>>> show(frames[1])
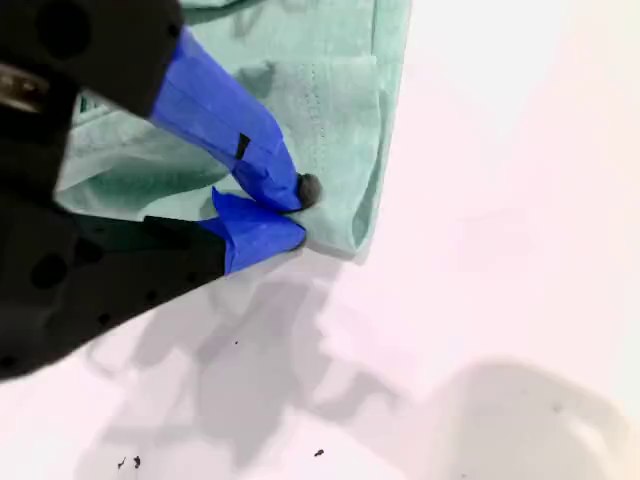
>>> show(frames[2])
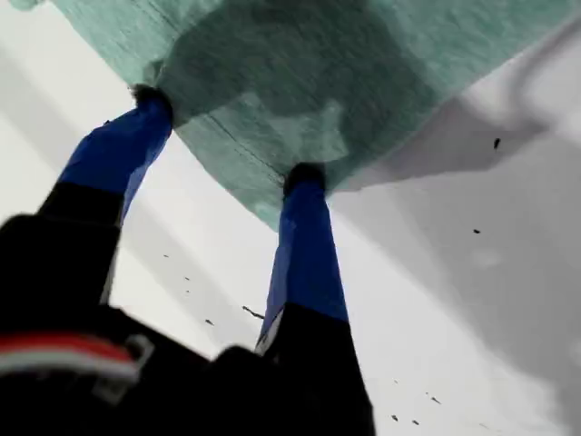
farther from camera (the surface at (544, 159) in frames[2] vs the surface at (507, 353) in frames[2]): surface at (507, 353) in frames[2]
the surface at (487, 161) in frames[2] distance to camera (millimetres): 128
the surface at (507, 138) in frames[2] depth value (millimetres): 121
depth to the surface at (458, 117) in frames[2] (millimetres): 124
